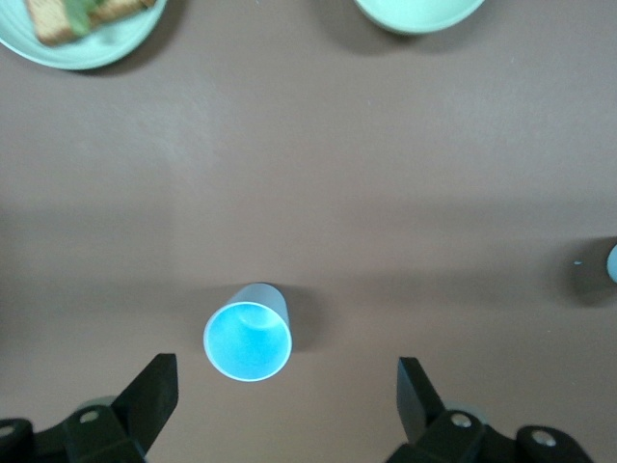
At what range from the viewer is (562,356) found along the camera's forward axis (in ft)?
1.382

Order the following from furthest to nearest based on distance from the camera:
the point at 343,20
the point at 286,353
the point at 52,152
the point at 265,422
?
the point at 265,422 > the point at 52,152 > the point at 343,20 > the point at 286,353

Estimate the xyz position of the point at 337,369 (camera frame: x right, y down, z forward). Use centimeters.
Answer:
(3.0, 15.4, 42.7)

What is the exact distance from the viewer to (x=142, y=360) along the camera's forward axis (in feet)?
1.402

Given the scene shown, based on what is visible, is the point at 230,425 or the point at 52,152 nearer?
the point at 52,152

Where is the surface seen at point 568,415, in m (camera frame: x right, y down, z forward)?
(0.302, 0.211, 0.436)

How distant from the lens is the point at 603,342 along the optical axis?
0.418 meters

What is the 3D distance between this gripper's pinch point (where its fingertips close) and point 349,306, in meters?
0.254

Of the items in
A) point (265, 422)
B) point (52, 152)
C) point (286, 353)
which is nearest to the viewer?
point (286, 353)

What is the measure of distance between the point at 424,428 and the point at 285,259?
0.298 metres

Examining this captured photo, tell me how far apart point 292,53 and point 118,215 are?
0.246 m

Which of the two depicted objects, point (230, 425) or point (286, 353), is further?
point (230, 425)

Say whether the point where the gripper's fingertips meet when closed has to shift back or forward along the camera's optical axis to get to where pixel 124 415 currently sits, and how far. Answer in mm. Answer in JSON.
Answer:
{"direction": "back", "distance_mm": 49}

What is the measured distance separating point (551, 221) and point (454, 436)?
1.213 ft

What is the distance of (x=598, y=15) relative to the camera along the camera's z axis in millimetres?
354

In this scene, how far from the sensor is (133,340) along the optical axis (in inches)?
16.66

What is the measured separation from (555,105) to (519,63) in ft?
0.186

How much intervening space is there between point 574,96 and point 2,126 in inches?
22.73

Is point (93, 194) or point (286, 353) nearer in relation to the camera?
point (286, 353)

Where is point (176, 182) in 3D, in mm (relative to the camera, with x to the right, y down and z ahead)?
(-140, -55, 388)

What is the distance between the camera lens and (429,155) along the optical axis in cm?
38.0

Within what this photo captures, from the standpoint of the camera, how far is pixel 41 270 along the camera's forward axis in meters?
0.408

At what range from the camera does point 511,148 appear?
1.239ft

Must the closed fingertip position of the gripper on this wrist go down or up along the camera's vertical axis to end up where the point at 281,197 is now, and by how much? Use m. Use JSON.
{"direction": "up", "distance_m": 0.102}

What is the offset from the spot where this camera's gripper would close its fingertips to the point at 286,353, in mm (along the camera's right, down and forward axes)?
(-12, 43, 169)

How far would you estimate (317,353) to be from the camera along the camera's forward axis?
1.389 feet

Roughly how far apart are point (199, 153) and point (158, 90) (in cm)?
7.3
